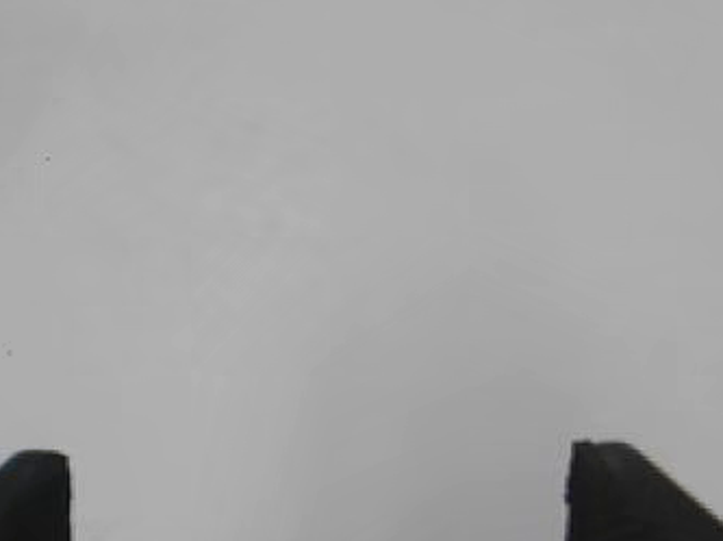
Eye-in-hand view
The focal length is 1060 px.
> Say the depth of the spot at (626, 142).
About 498 millimetres.
> Any idea how far the spot at (348, 133) is from the spot at (626, 142)?
It comes to 128 millimetres.
> Give the depth of the spot at (176, 303) relative to the camera.
Looks like 426 millimetres.
> What's the depth of the spot at (626, 290) in this frame?
Maybe 443 millimetres.
